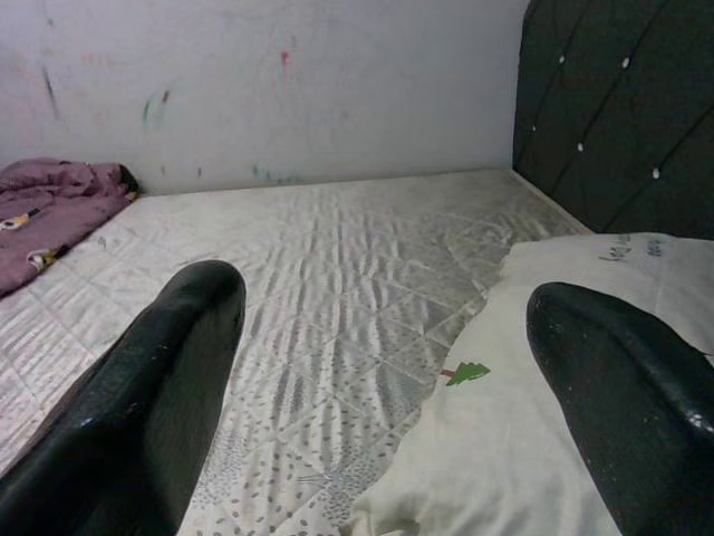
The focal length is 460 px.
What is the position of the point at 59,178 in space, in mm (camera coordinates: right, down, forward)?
(-946, -280, 1434)

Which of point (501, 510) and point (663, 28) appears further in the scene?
point (663, 28)

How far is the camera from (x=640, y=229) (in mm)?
856

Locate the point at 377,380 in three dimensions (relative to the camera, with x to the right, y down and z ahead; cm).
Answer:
(2.8, 16.3, 65.2)

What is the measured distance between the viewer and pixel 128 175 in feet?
4.855

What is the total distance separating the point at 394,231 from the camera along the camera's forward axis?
111.7cm

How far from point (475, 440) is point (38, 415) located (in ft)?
1.970

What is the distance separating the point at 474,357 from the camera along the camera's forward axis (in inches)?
19.19

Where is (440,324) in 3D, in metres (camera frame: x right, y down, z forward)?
(0.138, 0.098, 0.767)

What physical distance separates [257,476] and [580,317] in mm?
520

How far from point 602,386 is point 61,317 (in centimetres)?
100.1

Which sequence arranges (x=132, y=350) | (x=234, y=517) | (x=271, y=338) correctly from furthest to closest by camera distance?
1. (x=271, y=338)
2. (x=234, y=517)
3. (x=132, y=350)

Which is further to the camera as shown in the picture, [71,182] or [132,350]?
[71,182]

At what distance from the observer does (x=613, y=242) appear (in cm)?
62.5

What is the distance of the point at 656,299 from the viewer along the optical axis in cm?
48.1

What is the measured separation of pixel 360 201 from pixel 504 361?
36.70 inches

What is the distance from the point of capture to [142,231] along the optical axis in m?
1.244

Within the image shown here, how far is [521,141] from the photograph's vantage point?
1.394 m

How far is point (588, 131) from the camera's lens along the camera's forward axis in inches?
39.75

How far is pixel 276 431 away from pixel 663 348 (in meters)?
0.566

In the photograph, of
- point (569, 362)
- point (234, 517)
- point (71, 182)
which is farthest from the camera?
point (71, 182)

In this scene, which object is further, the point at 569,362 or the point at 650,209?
the point at 650,209

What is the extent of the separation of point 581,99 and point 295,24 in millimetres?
829
